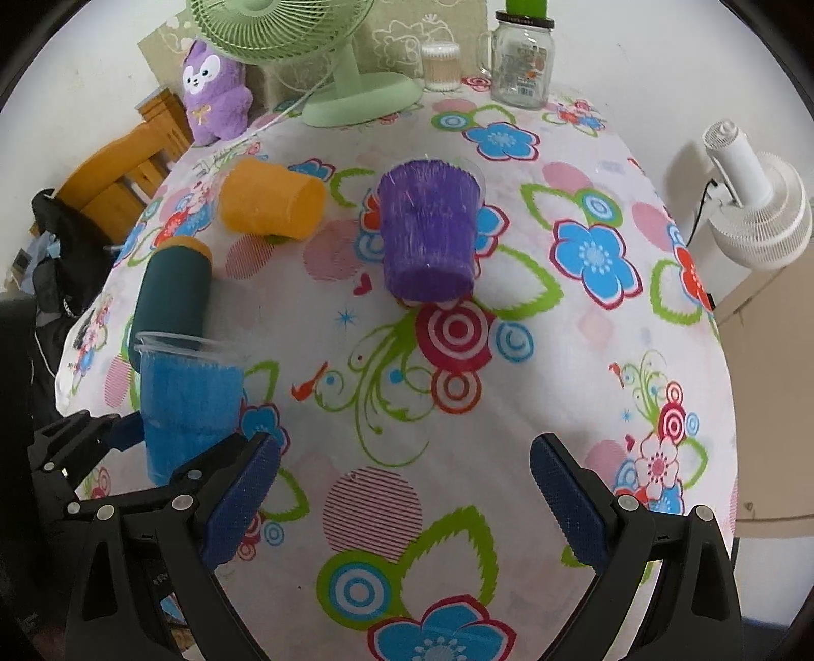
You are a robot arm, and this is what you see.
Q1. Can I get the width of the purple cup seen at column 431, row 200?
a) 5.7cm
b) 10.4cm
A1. a

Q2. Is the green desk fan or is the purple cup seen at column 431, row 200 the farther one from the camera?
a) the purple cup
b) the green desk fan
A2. b

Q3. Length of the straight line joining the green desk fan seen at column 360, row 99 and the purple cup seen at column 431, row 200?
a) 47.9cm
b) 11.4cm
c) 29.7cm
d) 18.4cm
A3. c

